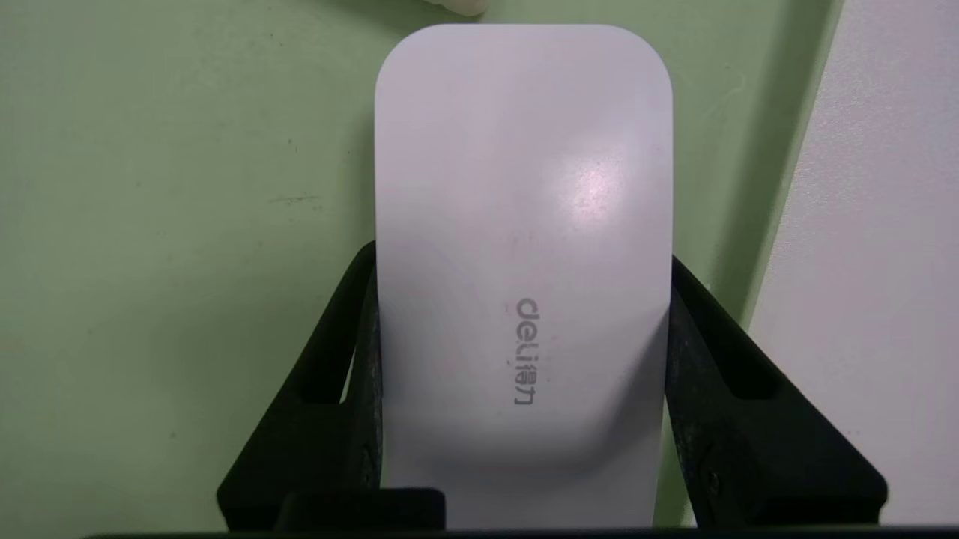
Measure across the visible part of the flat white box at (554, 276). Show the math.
True size ≈ 6.5 cm
Edge pixels: (377, 276), (670, 276)
Apparent size = 670 − 377 = 293 px
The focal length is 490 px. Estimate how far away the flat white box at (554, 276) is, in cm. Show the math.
Depth = focal length × true size ÷ apparent size = 490 × 6.5 ÷ 293 = 10.9 cm
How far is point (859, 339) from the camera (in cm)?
13.8
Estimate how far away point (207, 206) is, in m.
0.133
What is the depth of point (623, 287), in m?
0.106
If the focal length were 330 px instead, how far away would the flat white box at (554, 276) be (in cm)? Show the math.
Depth = focal length × true size ÷ apparent size = 330 × 6.5 ÷ 293 = 7.3 cm
